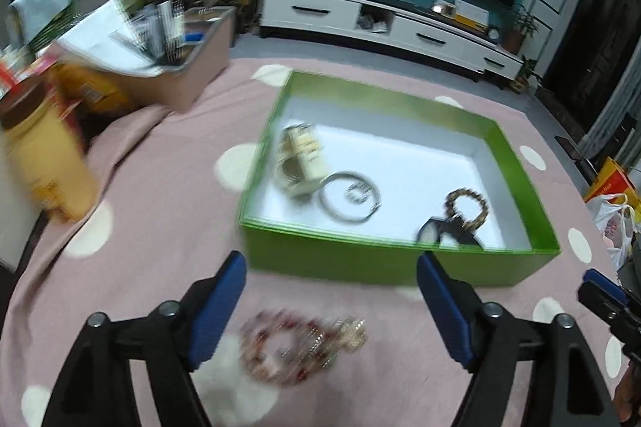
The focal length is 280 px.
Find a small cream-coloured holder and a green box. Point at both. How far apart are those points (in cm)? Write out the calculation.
Small cream-coloured holder: at (301, 171), depth: about 23.4 cm
Green box: at (281, 248), depth: about 17.3 cm
Gap in the image plane: about 5.3 cm
Depth gap = 23.4 - 17.3 = 6.1 cm
Straight-line distance = sqrt(gap in the image plane^2 + depth gap^2) = sqrt(5.3^2 + 6.1^2) = 8.1 cm
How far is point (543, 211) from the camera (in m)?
0.216
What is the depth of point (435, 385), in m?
0.162
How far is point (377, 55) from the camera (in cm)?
174.2
